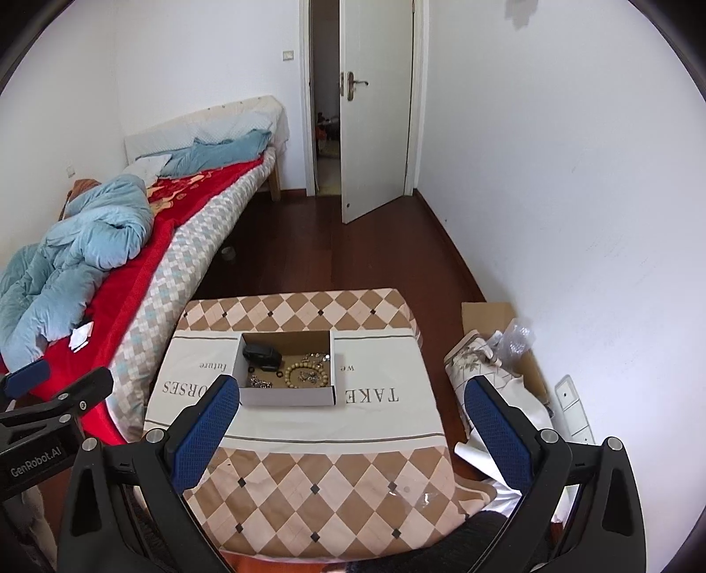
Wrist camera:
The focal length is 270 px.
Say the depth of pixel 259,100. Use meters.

1.605

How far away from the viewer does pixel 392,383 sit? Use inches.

19.5

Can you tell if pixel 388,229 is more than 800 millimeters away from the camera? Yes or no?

yes

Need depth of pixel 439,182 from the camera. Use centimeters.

170.5

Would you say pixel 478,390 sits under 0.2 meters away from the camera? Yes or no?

yes

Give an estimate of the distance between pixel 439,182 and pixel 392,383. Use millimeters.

1643

